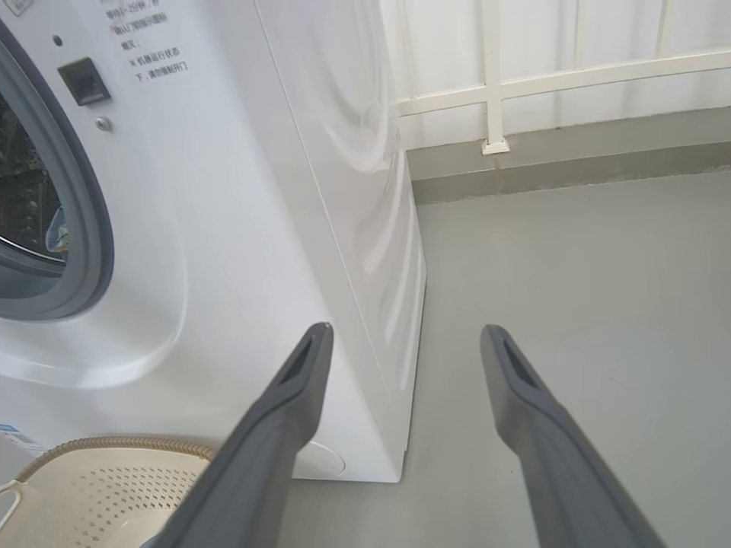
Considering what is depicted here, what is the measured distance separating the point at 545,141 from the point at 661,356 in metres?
0.711

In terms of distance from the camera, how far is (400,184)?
53.8cm

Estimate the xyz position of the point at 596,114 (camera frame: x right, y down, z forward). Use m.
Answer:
(0.646, -0.446, 0.977)

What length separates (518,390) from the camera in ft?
0.246

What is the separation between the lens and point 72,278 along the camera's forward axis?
312 millimetres

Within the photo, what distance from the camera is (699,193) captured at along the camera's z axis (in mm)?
736

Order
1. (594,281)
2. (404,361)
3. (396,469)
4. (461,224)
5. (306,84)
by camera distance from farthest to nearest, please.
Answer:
(461,224) → (594,281) → (404,361) → (396,469) → (306,84)

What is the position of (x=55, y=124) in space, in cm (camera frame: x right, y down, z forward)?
(-18.5, -9.0, 22.9)

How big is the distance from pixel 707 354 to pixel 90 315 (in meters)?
0.704

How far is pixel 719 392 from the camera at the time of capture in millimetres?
399

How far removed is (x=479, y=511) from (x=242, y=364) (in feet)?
0.950

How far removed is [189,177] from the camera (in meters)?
0.213

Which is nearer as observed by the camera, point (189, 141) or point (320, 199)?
point (189, 141)

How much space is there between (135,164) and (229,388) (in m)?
0.200

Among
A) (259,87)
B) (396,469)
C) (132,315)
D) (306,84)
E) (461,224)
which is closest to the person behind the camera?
(259,87)

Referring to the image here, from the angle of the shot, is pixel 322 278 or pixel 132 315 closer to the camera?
pixel 322 278

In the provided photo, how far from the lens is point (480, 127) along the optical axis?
3.272 ft

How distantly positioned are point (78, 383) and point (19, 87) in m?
0.298

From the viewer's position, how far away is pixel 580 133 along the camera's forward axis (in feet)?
3.197

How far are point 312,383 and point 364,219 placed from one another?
11.09 inches

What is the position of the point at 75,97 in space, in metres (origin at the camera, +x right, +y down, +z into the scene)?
(-0.162, -0.098, 0.213)

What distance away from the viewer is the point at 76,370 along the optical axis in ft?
1.309
